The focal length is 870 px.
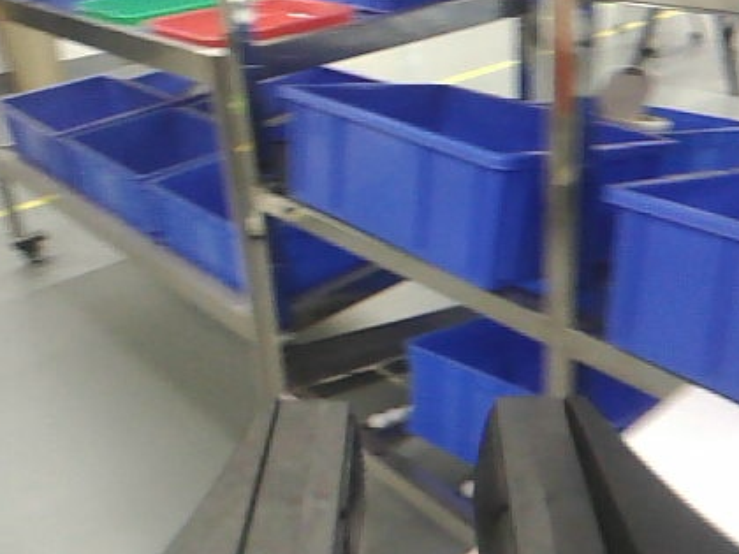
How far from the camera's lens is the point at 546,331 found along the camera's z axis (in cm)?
100.2

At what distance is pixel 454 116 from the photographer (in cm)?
146.3

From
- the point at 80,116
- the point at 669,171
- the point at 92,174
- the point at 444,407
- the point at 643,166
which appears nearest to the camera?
the point at 643,166

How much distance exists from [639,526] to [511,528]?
0.016 metres

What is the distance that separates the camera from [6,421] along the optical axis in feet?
6.837

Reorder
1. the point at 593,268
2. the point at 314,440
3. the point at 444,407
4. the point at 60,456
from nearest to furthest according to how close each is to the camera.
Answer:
the point at 314,440
the point at 593,268
the point at 444,407
the point at 60,456

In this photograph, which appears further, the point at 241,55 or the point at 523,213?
the point at 241,55

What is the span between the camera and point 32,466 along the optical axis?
6.305 ft

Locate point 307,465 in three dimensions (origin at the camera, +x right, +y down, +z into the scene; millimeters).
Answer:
(-8, 24, 112)

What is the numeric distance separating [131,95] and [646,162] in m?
1.896

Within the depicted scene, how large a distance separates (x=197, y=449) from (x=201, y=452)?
1.3 centimetres

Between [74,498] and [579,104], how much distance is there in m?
1.390

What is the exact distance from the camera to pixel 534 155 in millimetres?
978

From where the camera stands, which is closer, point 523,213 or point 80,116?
point 523,213

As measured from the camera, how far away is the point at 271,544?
0.316 ft

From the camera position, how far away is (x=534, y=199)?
3.307ft

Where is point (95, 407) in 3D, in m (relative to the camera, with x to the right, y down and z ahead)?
(-0.636, 0.302, 2.102)

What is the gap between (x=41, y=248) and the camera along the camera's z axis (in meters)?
2.876

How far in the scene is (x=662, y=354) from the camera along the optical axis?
2.867 feet

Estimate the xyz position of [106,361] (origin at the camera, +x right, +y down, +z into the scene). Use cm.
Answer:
(-66.5, 21.3, 227.5)

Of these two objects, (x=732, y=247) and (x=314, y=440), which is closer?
(x=314, y=440)

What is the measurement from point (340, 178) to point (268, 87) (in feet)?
0.862

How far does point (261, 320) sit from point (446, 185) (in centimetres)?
62.7
